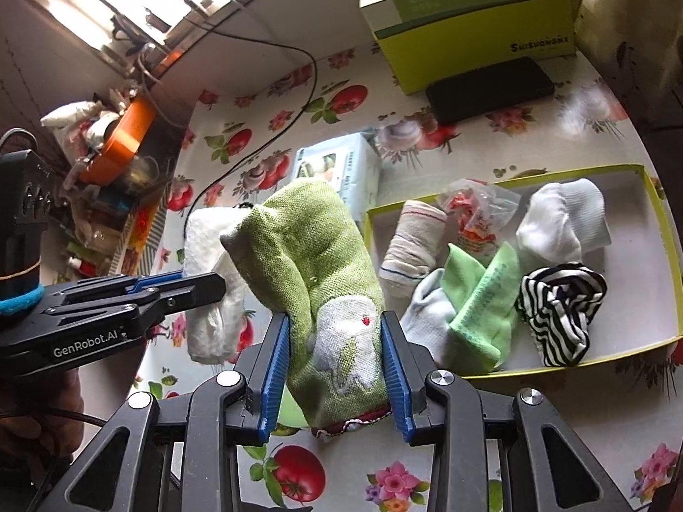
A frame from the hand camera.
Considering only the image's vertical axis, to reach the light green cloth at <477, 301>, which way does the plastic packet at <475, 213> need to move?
Down.
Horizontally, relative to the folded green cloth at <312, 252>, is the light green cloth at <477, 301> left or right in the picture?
Right.
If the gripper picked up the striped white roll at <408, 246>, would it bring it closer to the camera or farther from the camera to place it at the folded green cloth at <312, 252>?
Closer.
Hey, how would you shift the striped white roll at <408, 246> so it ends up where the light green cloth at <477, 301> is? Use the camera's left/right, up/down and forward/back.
Right: 0.042 metres; down: 0.039 metres; back: 0.046 metres.
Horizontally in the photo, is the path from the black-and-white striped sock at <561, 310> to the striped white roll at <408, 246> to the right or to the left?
Left.
